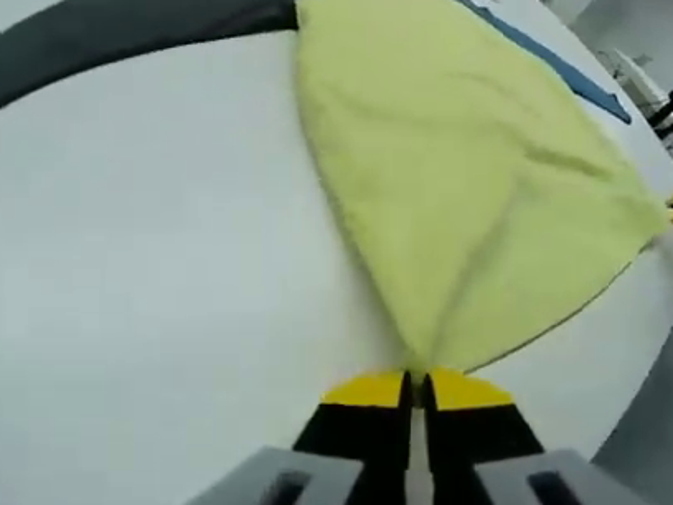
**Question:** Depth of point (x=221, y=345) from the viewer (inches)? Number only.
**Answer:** 4.4

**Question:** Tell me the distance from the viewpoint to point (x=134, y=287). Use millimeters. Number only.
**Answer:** 109

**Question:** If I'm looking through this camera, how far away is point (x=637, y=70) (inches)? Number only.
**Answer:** 56.5

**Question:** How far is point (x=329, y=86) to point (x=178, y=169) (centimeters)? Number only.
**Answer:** 9.5

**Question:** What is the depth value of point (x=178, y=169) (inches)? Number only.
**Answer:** 5.3

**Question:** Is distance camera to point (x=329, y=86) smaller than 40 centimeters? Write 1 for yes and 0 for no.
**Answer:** 1

